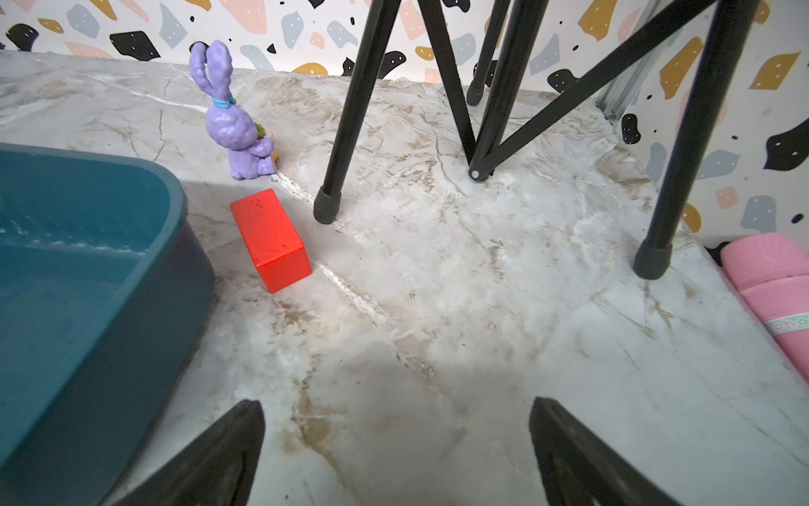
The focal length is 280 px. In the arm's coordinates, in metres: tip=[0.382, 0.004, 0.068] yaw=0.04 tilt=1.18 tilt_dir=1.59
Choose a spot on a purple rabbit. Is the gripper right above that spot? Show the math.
Purple rabbit: at (236, 127)
Going straight down, the gripper lands at: (395, 443)
Offset right in the picture ≈ -0.121 m
Offset up in the picture ≈ 0.174 m
Picture right, in the arm's axes = (cos(yaw), sin(yaw)) = (cos(0.04), sin(0.04)) = (0.999, 0.040)
Picture up, in the arm's axes = (-sin(yaw), cos(yaw)) = (-0.040, 0.999)
Move = offset right × picture right + offset up × picture up = -0.121 × (0.999, 0.040) + 0.174 × (-0.040, 0.999) = (-0.128, 0.169) m
Goal = tip + move = (0.382, 0.004) + (-0.128, 0.169) = (0.254, 0.173) m
Distance to move = √((-0.128)² + 0.169²) = 0.212 m
Lined up (within 0.02 m)? 0.212 ≥ 0.02, so no
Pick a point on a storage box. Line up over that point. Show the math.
Storage box: at (131, 328)
Going straight down, the gripper lands at: (395, 443)
Offset right in the picture ≈ -0.103 m
Offset up in the picture ≈ 0.025 m
Picture right, in the arm's axes = (cos(yaw), sin(yaw)) = (cos(0.04), sin(0.04)) = (0.999, 0.040)
Picture up, in the arm's axes = (-sin(yaw), cos(yaw)) = (-0.040, 0.999)
Move = offset right × picture right + offset up × picture up = -0.103 × (0.999, 0.040) + 0.025 × (-0.040, 0.999) = (-0.104, 0.021) m
Goal = tip + move = (0.382, 0.004) + (-0.104, 0.021) = (0.278, 0.025) m
Distance to move = √((-0.104)² + 0.021²) = 0.106 m
Lined up before the move (within 0.02 m)? 0.106 ≥ 0.02, so no
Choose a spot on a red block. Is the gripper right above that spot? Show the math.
Red block: at (271, 236)
Going straight down, the gripper lands at: (395, 443)
Offset right in the picture ≈ -0.077 m
Offset up in the picture ≈ 0.093 m
Picture right, in the arm's axes = (cos(yaw), sin(yaw)) = (cos(0.04), sin(0.04)) = (0.999, 0.040)
Picture up, in the arm's axes = (-sin(yaw), cos(yaw)) = (-0.040, 0.999)
Move = offset right × picture right + offset up × picture up = -0.077 × (0.999, 0.040) + 0.093 × (-0.040, 0.999) = (-0.081, 0.090) m
Goal = tip + move = (0.382, 0.004) + (-0.081, 0.090) = (0.301, 0.094) m
Distance to move = √((-0.081)² + 0.090²) = 0.121 m
Lined up (within 0.02 m)? 0.121 ≥ 0.02, so no
